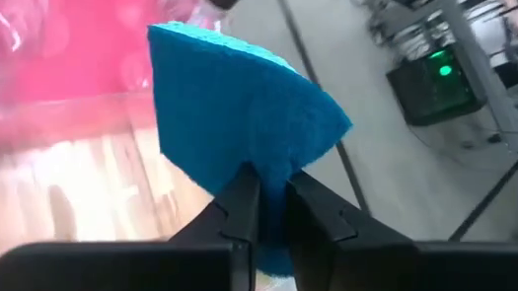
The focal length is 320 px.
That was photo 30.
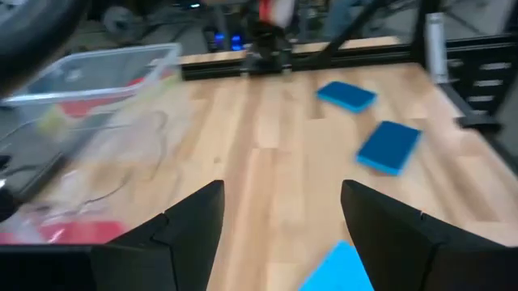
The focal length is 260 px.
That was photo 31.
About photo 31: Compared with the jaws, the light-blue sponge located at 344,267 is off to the right.
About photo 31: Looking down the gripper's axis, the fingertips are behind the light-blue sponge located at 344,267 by 0.112 m.
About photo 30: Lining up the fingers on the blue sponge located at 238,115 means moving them 0.011 m left and 0.022 m up.
